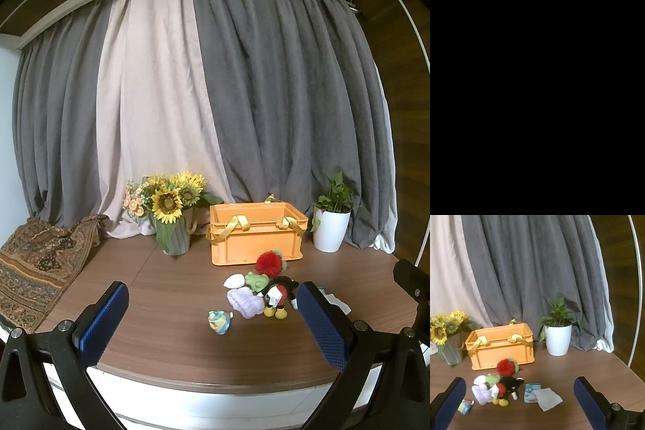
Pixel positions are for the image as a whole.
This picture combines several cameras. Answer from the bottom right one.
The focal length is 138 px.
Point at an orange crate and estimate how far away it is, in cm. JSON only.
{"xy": [501, 347], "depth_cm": 57.6}
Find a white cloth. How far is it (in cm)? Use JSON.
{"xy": [547, 399], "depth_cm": 39.3}
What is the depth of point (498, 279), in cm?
67.6
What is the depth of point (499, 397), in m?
0.394
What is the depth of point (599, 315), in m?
0.579
